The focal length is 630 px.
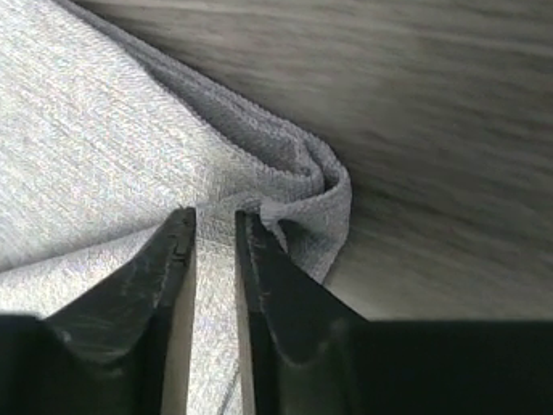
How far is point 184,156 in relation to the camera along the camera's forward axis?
0.156 metres

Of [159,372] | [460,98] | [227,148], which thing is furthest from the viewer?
[227,148]

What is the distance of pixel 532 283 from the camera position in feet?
0.393

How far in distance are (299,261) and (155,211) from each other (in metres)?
0.048

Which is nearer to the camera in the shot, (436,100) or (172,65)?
(436,100)

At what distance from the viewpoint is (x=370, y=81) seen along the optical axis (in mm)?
121

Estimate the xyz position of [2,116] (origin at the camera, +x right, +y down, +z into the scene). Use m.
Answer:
(-0.092, -0.030, 0.202)

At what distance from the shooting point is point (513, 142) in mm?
111

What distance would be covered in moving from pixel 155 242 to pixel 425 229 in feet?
0.174

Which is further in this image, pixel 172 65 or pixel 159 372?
pixel 172 65

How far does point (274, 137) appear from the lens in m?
0.138

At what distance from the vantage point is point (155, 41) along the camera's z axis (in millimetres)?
151

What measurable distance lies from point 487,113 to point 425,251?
32 mm

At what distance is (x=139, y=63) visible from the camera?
0.498ft

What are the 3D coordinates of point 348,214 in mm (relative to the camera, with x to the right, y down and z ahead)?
(15, 1, 137)

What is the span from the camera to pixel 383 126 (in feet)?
0.407

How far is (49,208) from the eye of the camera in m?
0.207

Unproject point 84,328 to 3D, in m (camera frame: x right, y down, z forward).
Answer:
(-0.024, 0.015, 0.077)

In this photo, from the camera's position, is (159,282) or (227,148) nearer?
(159,282)

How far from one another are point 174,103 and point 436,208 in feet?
0.215

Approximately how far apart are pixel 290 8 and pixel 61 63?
0.079 meters

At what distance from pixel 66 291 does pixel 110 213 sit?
0.130 feet

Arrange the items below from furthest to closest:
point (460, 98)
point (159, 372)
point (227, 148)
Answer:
1. point (227, 148)
2. point (460, 98)
3. point (159, 372)
